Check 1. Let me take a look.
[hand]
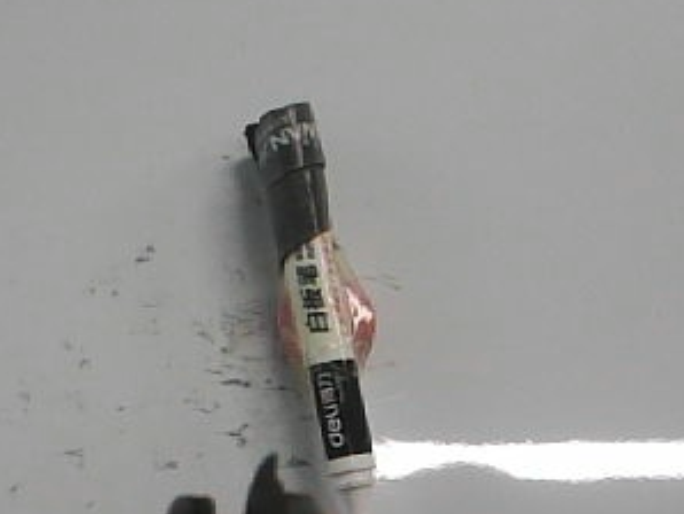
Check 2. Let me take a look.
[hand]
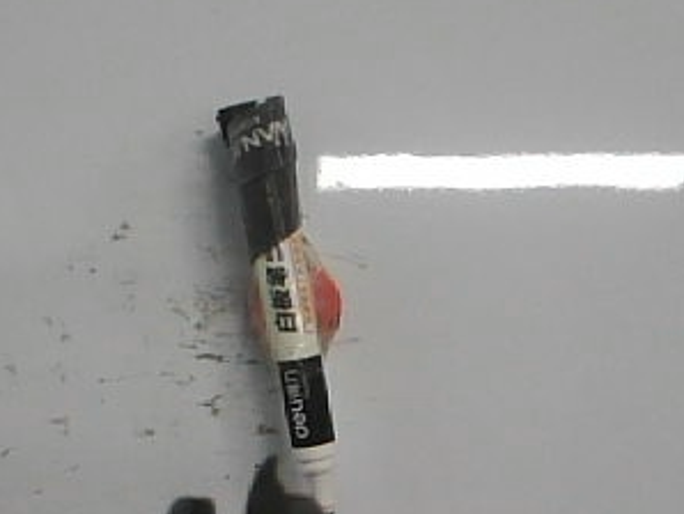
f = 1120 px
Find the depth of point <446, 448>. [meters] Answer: 0.377
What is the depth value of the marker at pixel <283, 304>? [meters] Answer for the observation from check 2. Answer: 0.344
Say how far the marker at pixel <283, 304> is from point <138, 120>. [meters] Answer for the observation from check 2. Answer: 0.078
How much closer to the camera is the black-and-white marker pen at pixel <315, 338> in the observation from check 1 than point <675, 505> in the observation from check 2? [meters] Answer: 0.057
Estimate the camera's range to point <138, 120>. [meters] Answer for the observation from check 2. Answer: 0.364
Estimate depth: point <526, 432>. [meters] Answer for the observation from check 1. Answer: 0.352
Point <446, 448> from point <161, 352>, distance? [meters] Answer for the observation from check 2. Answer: 0.100
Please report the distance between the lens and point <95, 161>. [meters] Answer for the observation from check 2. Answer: 0.363
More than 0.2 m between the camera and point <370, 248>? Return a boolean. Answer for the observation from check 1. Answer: True
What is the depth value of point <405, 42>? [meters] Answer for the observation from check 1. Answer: 0.379
